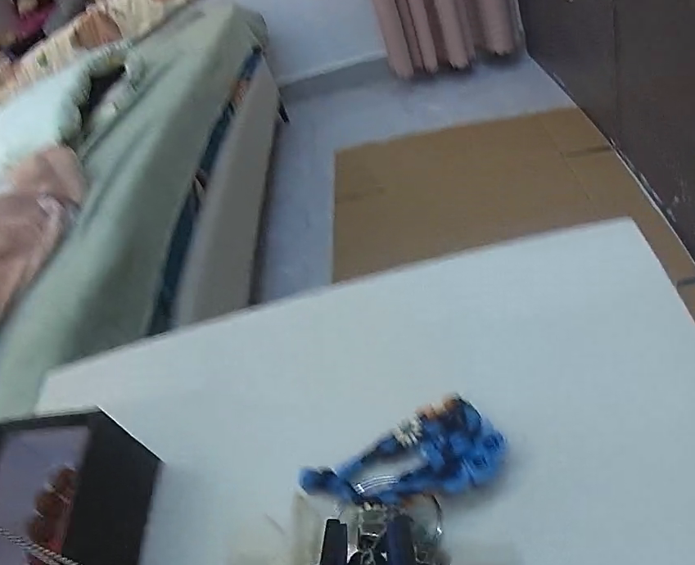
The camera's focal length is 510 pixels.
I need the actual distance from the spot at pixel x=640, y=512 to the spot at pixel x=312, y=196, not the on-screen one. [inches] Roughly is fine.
46 in
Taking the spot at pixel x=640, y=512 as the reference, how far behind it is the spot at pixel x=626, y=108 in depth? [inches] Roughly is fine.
31 in
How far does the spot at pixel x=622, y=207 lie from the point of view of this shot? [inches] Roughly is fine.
37 in
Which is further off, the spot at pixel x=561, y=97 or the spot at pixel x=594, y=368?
the spot at pixel x=561, y=97
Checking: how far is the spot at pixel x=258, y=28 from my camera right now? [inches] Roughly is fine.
57 in
